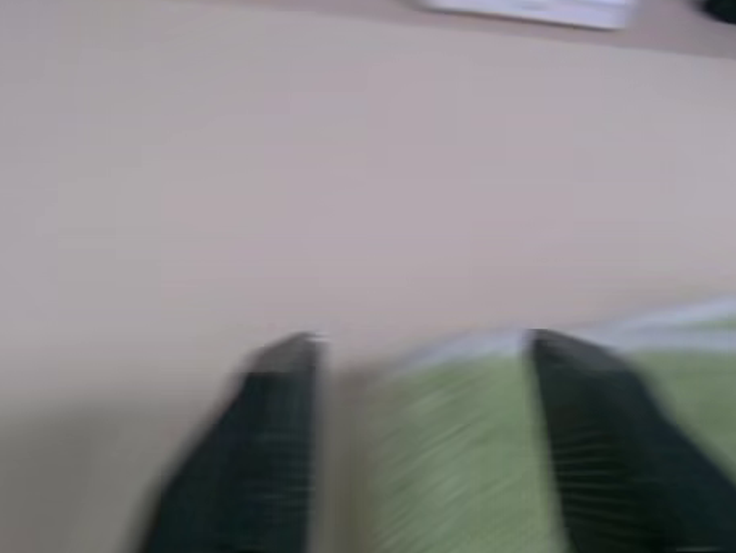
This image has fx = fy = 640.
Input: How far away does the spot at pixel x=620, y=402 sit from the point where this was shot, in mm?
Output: approx. 76 mm
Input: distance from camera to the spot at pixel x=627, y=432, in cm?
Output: approx. 7 cm
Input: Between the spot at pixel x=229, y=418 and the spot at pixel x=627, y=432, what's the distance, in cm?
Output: approx. 5 cm
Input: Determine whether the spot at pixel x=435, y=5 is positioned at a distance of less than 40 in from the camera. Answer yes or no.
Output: yes
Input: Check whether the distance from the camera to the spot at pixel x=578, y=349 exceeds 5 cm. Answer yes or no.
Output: yes
